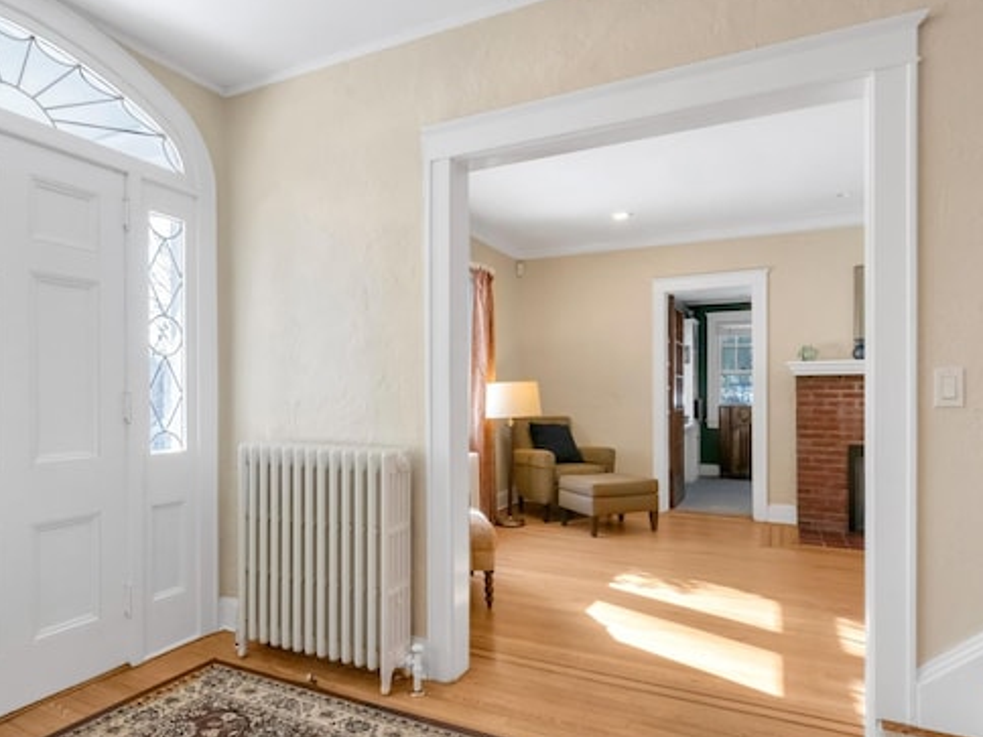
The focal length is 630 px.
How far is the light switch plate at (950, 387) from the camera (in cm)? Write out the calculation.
Opposite edges: (949, 366), (949, 408)
Physical size ≈ 12.3 cm
Size in pixels = 408 - 366 = 42 px
Depth = focal length * physical size / size in pixels = 630 * 12.3 / 42 = 184.5 cm
